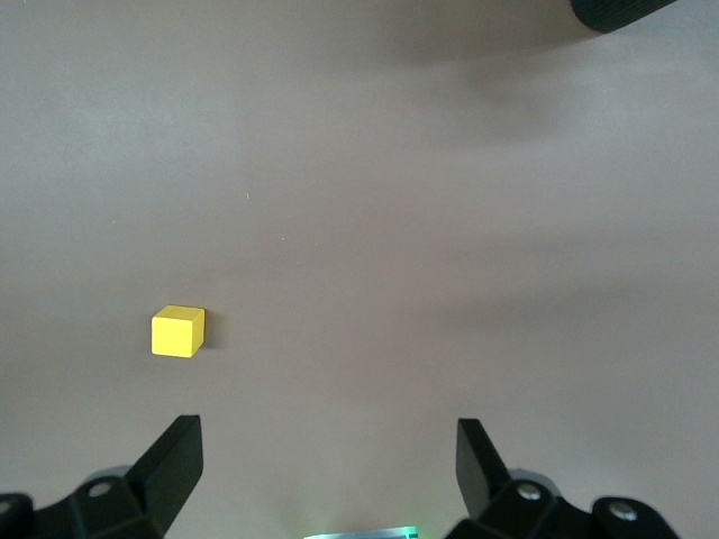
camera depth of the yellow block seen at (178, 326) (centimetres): 52.6
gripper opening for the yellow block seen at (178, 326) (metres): 0.063
